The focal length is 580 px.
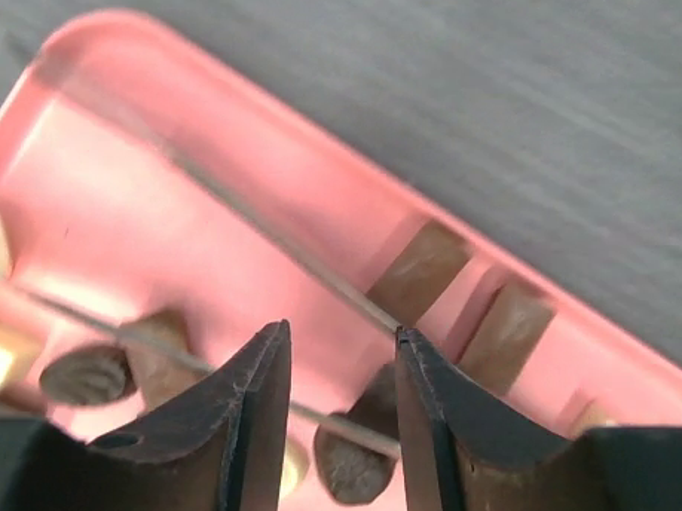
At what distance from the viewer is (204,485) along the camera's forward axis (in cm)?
6.1

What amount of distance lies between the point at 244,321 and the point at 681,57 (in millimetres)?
197

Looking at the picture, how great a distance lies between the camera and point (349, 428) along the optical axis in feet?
0.699

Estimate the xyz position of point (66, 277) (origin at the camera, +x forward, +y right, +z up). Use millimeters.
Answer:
(227, -106, -8)

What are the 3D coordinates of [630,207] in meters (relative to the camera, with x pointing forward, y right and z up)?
(0.223, 0.113, 0.019)

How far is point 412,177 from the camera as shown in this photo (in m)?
0.225

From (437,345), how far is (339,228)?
5.9 cm

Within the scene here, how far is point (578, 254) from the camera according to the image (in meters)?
0.224

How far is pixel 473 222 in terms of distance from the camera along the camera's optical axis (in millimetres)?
225

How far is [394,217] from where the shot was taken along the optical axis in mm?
222

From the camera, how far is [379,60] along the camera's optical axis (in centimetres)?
22.5

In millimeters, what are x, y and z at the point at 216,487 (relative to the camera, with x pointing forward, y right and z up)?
(66, -14, -27)

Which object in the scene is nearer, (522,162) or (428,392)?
(428,392)

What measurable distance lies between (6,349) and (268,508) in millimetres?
151

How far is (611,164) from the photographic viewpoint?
223mm

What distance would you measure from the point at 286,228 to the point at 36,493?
0.623 feet

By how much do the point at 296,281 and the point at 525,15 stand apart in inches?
5.32

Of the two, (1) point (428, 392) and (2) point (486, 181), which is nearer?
(1) point (428, 392)

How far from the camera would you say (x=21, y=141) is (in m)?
0.225

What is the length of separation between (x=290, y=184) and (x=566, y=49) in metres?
0.119
